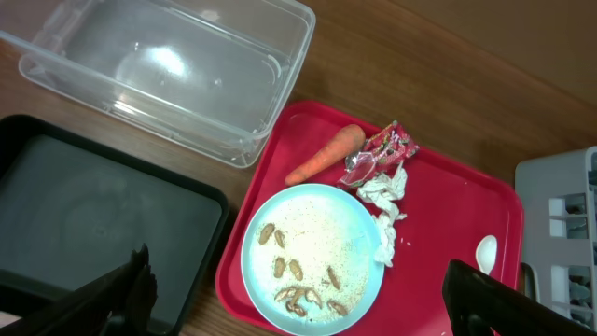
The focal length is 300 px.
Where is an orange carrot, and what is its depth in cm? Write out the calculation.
Position in the image: (347, 141)
Edge pixels: (287, 175), (363, 131)
Apparent span = √((363 - 287)² + (175 - 131)²) = 88 px
Physical span ≈ 12.1 cm
Depth = focal length × physical span / apparent span = 300 × 12.1 / 88 = 41.2 cm
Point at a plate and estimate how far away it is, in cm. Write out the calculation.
Position in the image: (345, 210)
Edge pixels: (241, 270), (374, 250)
Apparent span = √((374 - 241)² + (270 - 250)²) = 134 px
Physical span ≈ 17.3 cm
Depth = focal length × physical span / apparent span = 300 × 17.3 / 134 = 38.7 cm
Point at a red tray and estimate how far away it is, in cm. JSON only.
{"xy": [461, 205], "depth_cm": 46.1}
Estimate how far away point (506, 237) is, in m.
0.462
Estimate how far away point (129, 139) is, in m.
0.387
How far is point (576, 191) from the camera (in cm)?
40.5
